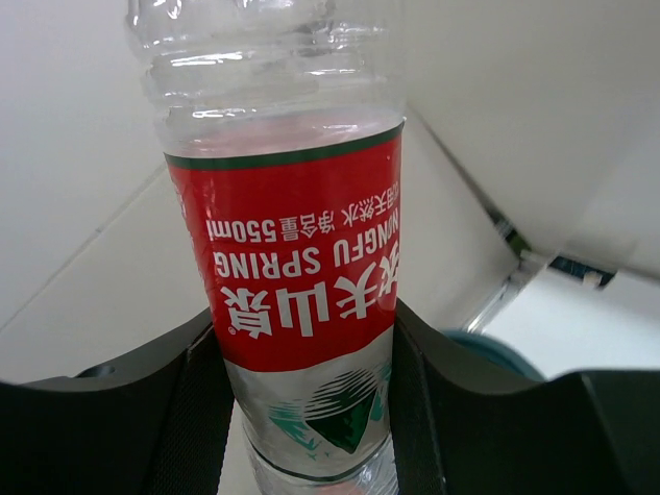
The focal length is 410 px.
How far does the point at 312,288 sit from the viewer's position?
0.089m

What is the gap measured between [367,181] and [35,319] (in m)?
0.626

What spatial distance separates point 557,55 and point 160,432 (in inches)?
16.82

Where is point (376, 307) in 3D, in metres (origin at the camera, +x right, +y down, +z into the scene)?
(0.012, 0.015, 0.101)

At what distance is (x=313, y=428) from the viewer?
10.8cm

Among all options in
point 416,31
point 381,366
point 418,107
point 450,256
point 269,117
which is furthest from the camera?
point 450,256

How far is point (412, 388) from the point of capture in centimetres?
9.7

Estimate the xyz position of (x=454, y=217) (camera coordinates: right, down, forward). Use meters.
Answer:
(0.219, -0.053, 0.719)

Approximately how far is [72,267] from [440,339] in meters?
0.581

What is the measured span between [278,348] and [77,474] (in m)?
0.046

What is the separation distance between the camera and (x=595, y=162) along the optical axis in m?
0.439

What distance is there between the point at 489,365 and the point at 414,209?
2.047 feet

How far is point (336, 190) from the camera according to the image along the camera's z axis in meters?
0.082

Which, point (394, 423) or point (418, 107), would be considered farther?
point (418, 107)

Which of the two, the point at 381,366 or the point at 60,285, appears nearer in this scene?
the point at 381,366

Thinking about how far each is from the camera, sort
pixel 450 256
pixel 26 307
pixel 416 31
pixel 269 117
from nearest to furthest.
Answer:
pixel 269 117 < pixel 416 31 < pixel 26 307 < pixel 450 256

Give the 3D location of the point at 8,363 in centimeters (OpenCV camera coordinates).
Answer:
(-43.9, 15.8, 55.1)

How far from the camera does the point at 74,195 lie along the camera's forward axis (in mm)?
522

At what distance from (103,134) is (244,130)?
52.8cm

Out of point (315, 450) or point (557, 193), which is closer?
point (315, 450)

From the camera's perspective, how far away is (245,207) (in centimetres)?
8.1

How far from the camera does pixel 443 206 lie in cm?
70.6

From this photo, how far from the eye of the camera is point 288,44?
0.266 feet
